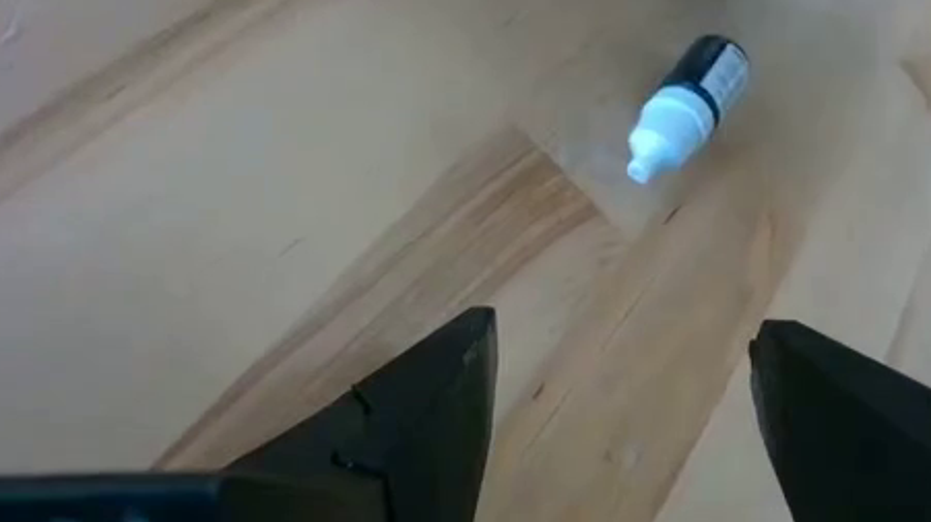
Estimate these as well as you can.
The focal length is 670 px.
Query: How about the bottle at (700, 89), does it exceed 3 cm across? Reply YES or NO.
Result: NO
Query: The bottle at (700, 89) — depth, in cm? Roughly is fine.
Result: about 17 cm
